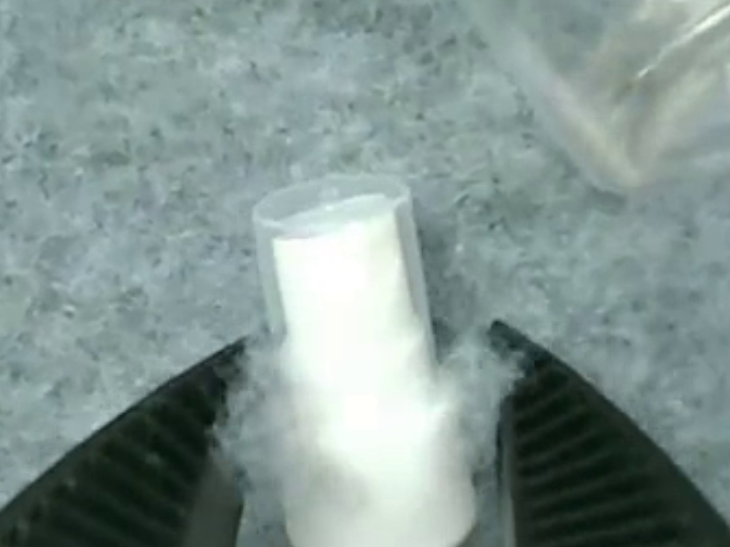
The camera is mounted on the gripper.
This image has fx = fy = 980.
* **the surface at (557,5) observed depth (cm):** 11
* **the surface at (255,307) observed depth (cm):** 12
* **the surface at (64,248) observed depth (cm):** 12
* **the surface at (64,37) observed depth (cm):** 11
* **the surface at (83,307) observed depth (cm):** 13
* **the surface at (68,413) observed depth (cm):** 13
